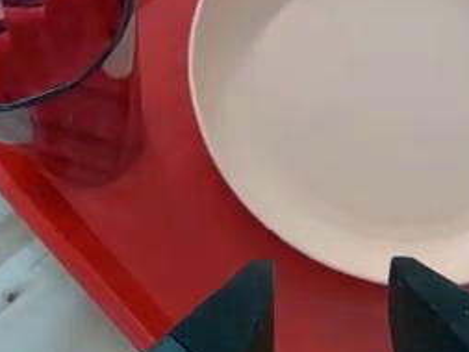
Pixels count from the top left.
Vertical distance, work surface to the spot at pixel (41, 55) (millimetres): 65
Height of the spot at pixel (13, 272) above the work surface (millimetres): 0
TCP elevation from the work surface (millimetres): 235
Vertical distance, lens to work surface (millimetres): 344
